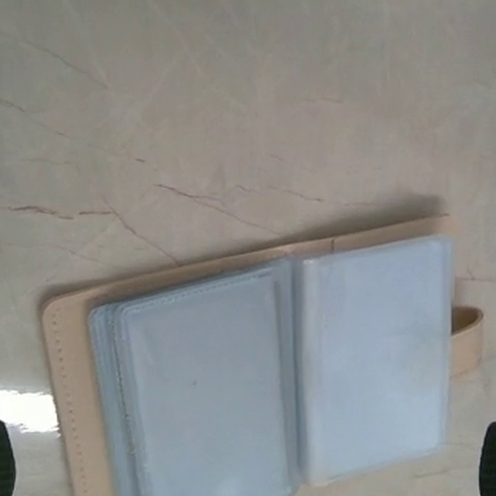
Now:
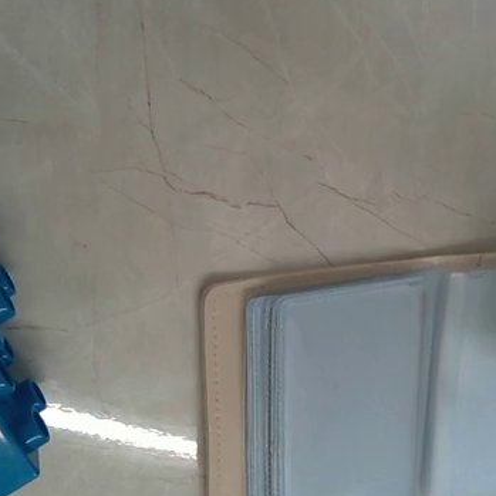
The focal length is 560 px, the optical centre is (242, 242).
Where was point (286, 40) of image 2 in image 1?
[99, 42]
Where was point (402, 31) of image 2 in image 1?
[228, 23]
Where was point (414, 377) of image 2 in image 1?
[275, 364]
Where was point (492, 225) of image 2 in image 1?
[346, 207]
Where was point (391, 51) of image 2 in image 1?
[218, 45]
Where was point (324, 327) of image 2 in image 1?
[173, 329]
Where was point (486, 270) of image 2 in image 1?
[341, 253]
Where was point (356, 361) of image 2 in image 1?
[211, 358]
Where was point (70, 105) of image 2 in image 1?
out of view
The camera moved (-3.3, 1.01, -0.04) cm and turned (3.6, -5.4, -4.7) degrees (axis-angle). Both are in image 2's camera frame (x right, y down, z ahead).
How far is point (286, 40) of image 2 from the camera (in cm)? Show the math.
Match in image 1: (99, 42)
Lens distortion: small
Corrected for the turn = (99, 42) rotated by (-3.6, 5.4, 4.7) degrees = (171, 76)
Disparity in x = 171 − 286 = -115 px
Pixels from centre = 171 − 242 = -71 px
Depth = (focal length × move right − pixels from centre × move ahead) ÷ disparity = (560 × (-3.3) − (-71) × (-0.04)) ÷ (-115) = (-1848 − 2.84) ÷ (-115) = -1850.84 ÷ (-115) = 16.1 cm
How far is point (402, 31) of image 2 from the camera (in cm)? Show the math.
Match in image 1: (228, 23)
Lens distortion: small
Corrected for the turn = (228, 23) rotated by (-3.6, 5.4, 4.7) degrees = (297, 64)
Disparity in x = 297 − 402 = -105 px
Pixels from centre = 297 − 242 = 55 px
Depth = (focal length × move right − pixels from centre × move ahead) ÷ disparity = (560 × (-3.3) − 55 × (-0.04)) ÷ (-105) = (-1848 − (-2.2)) ÷ (-105) = -1845.8 ÷ (-105) = 17.6 cm
